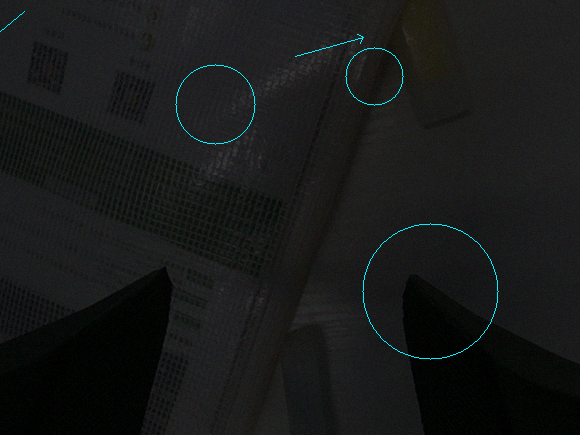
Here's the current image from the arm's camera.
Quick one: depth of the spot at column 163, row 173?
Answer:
approximately 0.223m
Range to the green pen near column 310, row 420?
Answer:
approximately 0.220m
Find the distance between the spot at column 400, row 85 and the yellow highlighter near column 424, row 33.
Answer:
approximately 0.024m
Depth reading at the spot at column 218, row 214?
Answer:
approximately 0.223m
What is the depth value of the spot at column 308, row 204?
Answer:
approximately 0.213m
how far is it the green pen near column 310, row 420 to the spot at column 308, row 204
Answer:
approximately 0.098m
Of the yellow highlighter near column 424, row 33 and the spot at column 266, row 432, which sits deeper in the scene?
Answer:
the spot at column 266, row 432
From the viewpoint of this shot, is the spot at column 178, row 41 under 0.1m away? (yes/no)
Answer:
no
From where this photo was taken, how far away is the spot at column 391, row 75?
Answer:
approximately 0.214m
